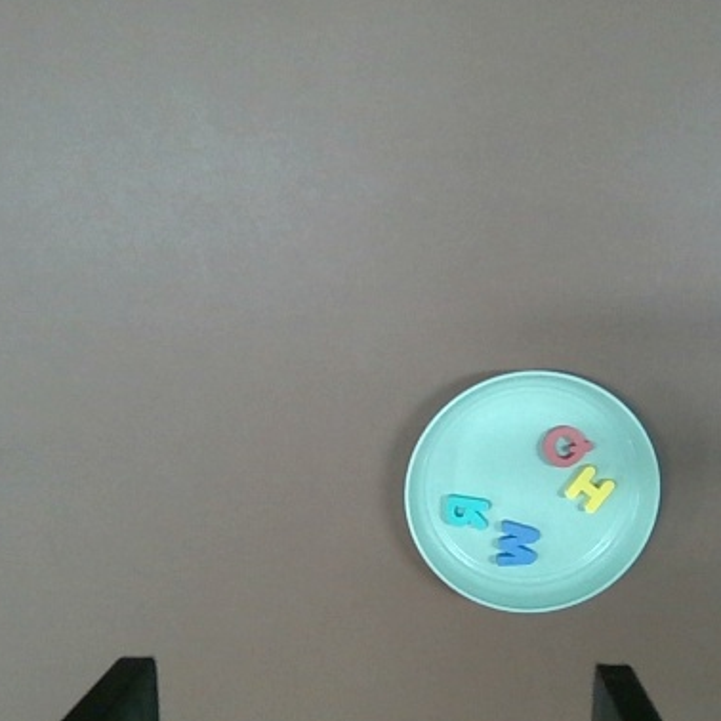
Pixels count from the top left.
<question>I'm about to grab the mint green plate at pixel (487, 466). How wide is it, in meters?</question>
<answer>approximately 0.200 m</answer>
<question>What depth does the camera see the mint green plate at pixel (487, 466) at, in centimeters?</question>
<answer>approximately 59.8 cm</answer>
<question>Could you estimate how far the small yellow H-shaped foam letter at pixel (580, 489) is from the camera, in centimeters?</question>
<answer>approximately 59.4 cm</answer>
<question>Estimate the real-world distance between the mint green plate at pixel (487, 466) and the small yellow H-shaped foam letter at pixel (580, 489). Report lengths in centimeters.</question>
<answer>approximately 7.7 cm</answer>
